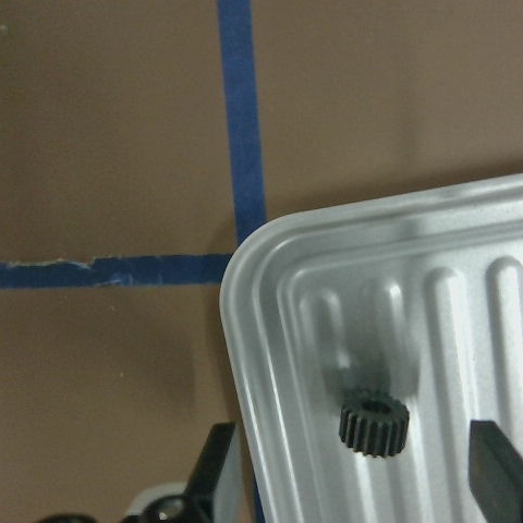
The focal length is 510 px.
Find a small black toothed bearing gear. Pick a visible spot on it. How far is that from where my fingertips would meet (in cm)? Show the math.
Where the fingertips would meet: at (352, 444), depth ≈ 16.0 cm
Small black toothed bearing gear: at (374, 420), depth ≈ 15.3 cm
Ahead = object depth − fingertip depth = 15.3 − 16.0 = -0.7 cm
Right of the fingertips ≈ 0.6 cm
Down from the fingertips ≈ -1.0 cm
Distance = √(ahead² + right² + down²) = √((-0.7)² + 0.6² + (-1.0)²) = 1.4 cm
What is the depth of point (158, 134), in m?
0.157
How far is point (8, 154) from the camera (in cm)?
15.9
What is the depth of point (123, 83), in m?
0.154
